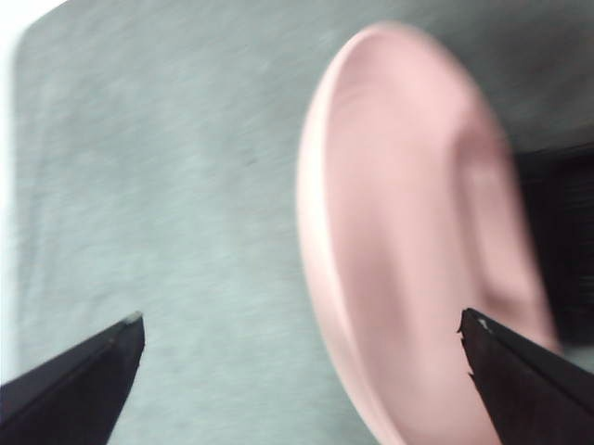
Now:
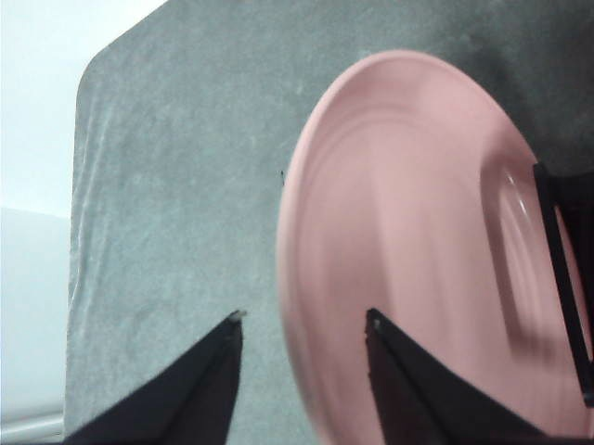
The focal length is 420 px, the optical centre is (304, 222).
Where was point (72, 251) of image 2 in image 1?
[15, 235]
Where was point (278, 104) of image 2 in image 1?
[241, 81]
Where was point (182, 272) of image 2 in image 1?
[143, 252]
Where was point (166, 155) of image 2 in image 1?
[119, 132]
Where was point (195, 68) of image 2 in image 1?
[147, 41]
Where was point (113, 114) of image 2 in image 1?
[55, 88]
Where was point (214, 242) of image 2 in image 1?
[178, 221]
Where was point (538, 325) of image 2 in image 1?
[493, 285]
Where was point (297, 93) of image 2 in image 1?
[262, 70]
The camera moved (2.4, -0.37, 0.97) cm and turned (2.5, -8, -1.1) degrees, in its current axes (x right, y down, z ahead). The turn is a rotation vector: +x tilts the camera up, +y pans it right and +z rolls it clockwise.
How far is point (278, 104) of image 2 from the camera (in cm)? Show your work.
Match in image 1: (241, 81)
Lens distortion: small
With the camera's turn undone = (241, 81) rotated by (-2.5, 8, 1.1) degrees = (303, 102)
Shift in x = 303 - 278 = 25 px
Pixels from centre = 303 - 304 = -1 px
Depth = (focal length · move right - pixels from centre · move ahead) / shift = (420 · 2.4 - (-1) · 0.97) / 25 = (1008 - (-0.97)) / 25 = 1008.97 / 25 = 40.4 cm
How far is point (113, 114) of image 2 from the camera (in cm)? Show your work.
Match in image 1: (55, 88)
Lens distortion: small
With the camera's turn undone = (55, 88) rotated by (-2.5, 8, 1.1) degrees = (133, 112)
Shift in x = 133 - 113 = 20 px
Pixels from centre = 133 - 304 = -171 px
Depth = (focal length · move right - pixels from centre · move ahead) / shift = (420 · 2.4 - (-171) · 0.97) / 20 = (1008 - (-165.87)) / 20 = 1173.87 / 20 = 58.7 cm
